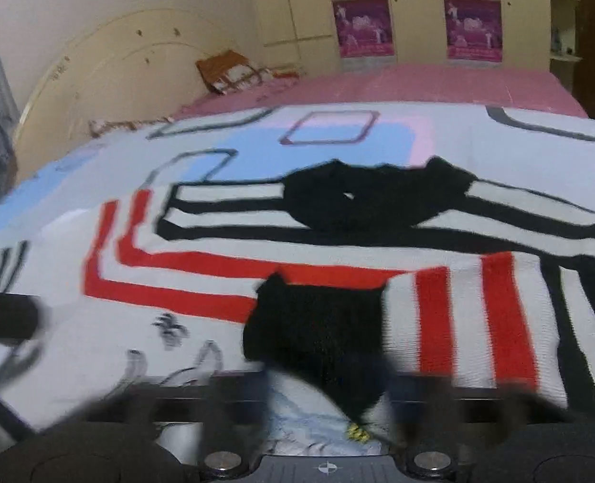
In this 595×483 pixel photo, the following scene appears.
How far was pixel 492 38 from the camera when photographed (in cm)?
181.9

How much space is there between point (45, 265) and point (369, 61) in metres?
2.466

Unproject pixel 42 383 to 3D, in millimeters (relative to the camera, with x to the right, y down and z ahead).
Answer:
(-187, 95, 193)

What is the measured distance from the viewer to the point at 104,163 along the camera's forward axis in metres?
0.551

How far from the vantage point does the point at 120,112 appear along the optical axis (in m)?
1.373

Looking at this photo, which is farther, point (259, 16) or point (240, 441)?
point (259, 16)

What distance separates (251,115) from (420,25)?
209.3 cm

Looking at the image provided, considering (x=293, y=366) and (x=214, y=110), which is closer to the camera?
(x=293, y=366)

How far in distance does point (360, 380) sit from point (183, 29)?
2.062 metres

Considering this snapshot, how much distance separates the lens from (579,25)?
1.668 m

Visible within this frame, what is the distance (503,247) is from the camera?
7.74 inches

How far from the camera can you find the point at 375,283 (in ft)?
0.656

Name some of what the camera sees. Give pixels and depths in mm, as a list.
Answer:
- headboard (104, 67): 1244 mm
- black cuff (319, 329): 175 mm

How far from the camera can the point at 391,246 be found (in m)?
0.220

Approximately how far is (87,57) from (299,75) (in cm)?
166.4

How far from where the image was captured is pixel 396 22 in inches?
79.45

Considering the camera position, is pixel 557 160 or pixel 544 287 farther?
pixel 557 160

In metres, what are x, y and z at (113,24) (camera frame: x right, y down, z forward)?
(-0.848, -0.992, 1.232)
